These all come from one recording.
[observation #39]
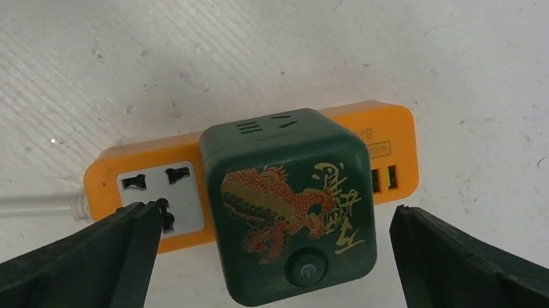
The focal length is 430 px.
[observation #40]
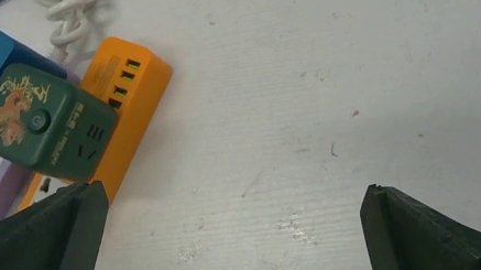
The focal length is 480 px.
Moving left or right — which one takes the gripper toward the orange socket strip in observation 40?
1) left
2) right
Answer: 1) left
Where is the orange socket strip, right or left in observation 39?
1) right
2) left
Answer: 1) right
